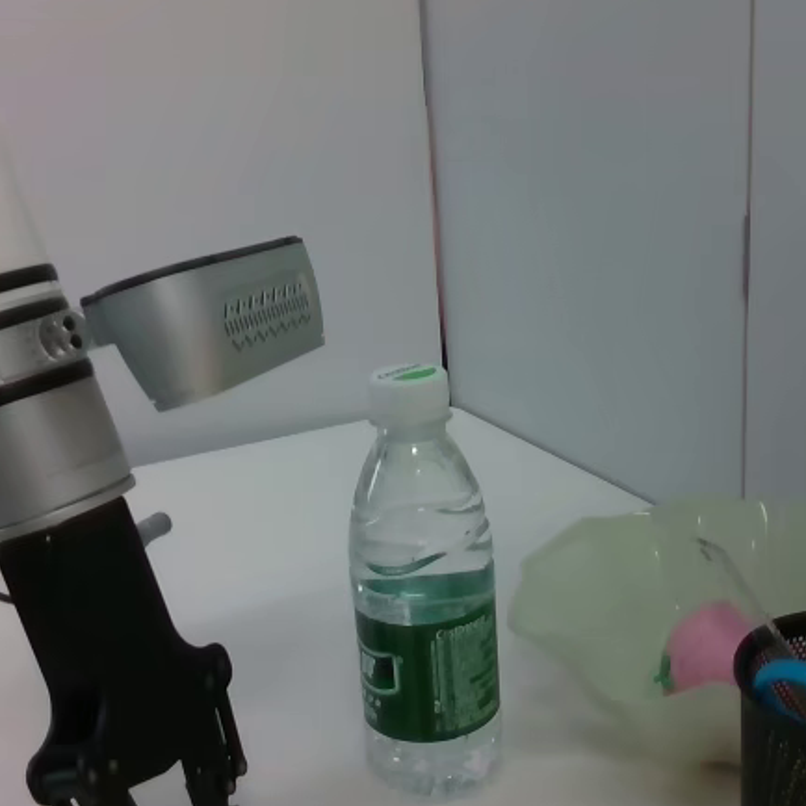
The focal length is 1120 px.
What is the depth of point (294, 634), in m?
0.616
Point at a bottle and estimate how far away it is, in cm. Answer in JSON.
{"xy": [422, 569], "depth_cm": 44.1}
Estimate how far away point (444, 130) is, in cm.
93.4
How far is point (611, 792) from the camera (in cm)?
47.0
